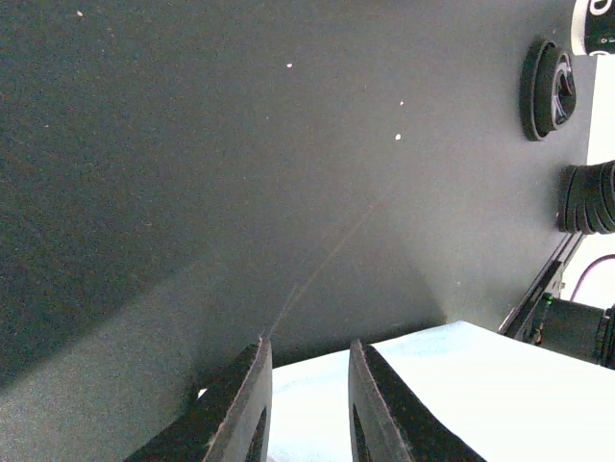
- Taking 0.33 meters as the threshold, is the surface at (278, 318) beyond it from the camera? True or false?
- False.
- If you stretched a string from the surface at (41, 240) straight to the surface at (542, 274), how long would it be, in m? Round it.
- approx 0.52 meters
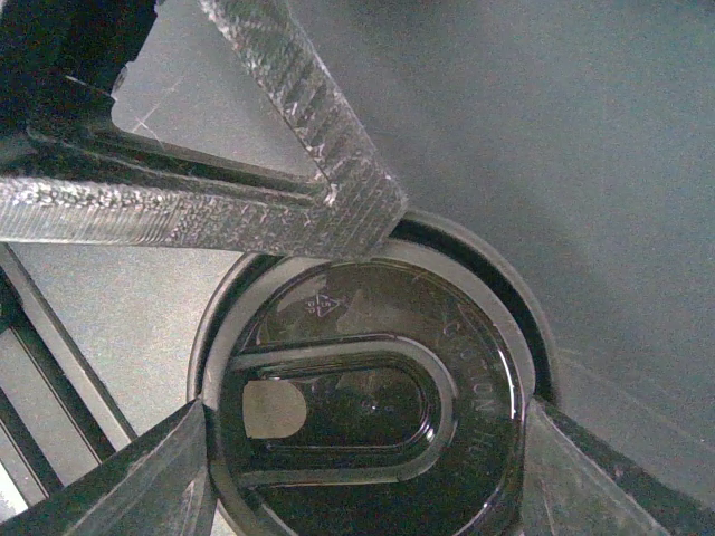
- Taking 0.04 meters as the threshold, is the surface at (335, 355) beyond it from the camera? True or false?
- True.
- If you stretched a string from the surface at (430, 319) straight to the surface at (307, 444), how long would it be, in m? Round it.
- approx 0.03 meters
